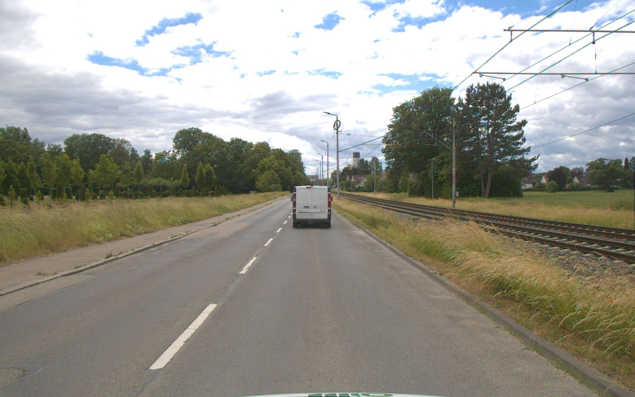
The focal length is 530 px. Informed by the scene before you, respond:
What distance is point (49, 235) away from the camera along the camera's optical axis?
48.6 feet

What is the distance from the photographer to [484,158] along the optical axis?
7335 centimetres

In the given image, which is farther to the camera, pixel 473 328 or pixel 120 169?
pixel 120 169

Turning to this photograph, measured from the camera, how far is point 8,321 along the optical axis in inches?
278

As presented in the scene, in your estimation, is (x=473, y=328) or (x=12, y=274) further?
(x=12, y=274)

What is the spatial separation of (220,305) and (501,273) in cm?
394

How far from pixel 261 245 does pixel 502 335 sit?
449 inches

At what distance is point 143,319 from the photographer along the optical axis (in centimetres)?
690

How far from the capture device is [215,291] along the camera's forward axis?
8.73 m

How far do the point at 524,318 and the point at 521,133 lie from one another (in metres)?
74.9

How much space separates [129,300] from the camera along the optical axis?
8184 mm

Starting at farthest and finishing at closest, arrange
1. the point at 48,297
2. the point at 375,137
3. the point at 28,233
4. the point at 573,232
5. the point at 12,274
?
the point at 375,137 > the point at 573,232 > the point at 28,233 > the point at 12,274 > the point at 48,297

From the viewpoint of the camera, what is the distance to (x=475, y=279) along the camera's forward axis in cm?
879

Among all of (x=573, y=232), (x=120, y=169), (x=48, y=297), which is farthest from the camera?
(x=120, y=169)

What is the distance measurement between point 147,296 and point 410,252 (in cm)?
703

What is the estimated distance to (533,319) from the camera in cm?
628

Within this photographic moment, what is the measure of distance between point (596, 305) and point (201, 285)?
667 cm

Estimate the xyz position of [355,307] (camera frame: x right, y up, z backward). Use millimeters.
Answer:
(456, -1513, -7540)

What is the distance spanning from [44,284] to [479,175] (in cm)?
6859

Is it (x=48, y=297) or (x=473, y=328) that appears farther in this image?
(x=48, y=297)

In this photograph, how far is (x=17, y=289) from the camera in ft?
30.2

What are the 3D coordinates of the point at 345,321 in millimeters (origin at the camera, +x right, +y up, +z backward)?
(292, -1515, -6746)

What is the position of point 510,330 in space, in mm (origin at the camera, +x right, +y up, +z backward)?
(2188, -1507, -6231)
